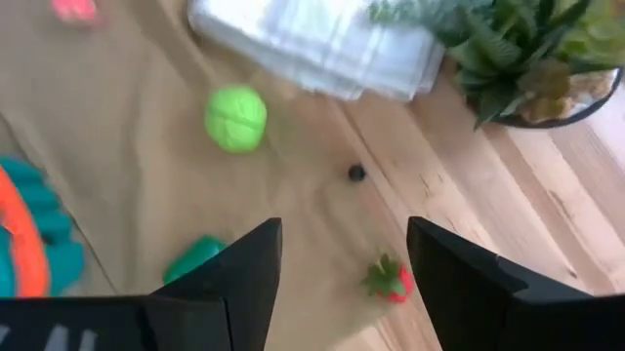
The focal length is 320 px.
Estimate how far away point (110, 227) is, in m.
0.28
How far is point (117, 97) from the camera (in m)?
0.28
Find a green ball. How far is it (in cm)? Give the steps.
Position in the image: (235, 116)
Opposite edges: (235, 87), (235, 152)
Size in the image = 152 - 87 = 65 px
Physical size ≈ 5.1 cm
Depth = focal length × physical size / size in the image = 320 × 5.1 / 65 = 25.1 cm
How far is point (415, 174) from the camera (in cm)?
27.1
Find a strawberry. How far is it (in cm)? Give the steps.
Position in the image: (389, 282)
Opposite edges: (369, 269), (410, 292)
Size in the image = √((410 - 369)² + (292 - 269)²) = 47 px
Physical size ≈ 3.7 cm
Depth = focal length × physical size / size in the image = 320 × 3.7 / 47 = 25.2 cm
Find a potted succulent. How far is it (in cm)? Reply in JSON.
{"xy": [537, 49], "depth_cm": 16.8}
